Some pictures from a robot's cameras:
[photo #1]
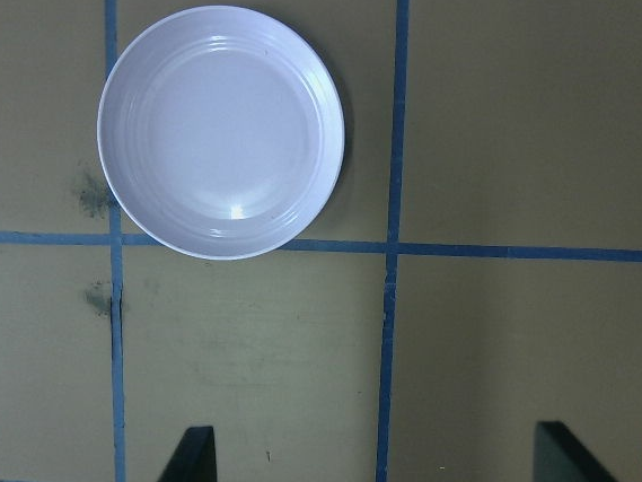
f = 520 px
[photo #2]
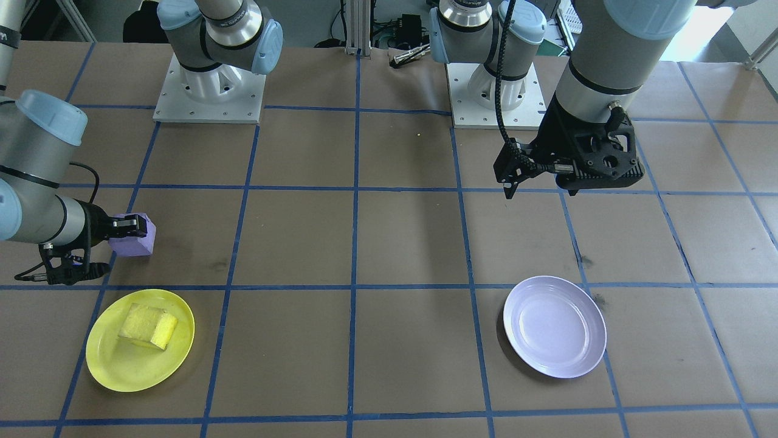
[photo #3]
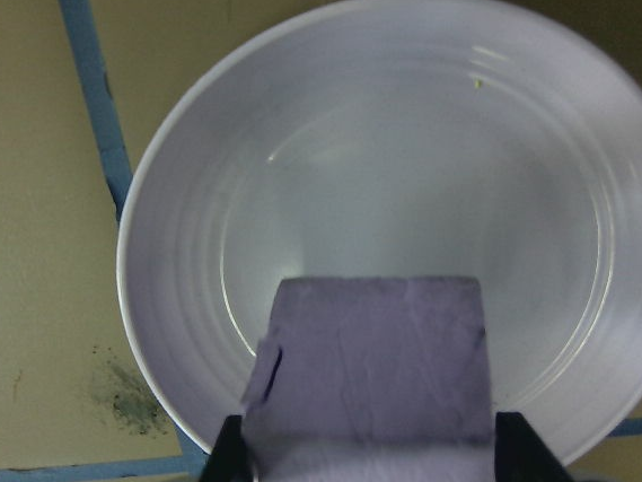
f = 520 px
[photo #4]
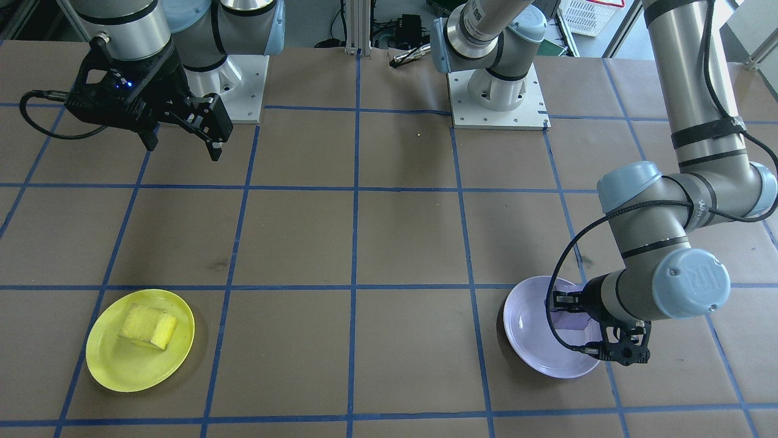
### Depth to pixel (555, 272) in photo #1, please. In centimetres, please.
43.6 cm

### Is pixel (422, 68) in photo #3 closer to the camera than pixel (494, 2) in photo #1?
yes

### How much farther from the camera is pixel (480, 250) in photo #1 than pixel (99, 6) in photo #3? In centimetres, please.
26.5 cm

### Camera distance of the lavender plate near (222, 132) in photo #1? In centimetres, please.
43.8 cm

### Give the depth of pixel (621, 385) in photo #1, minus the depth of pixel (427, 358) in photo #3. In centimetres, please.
30.5 cm

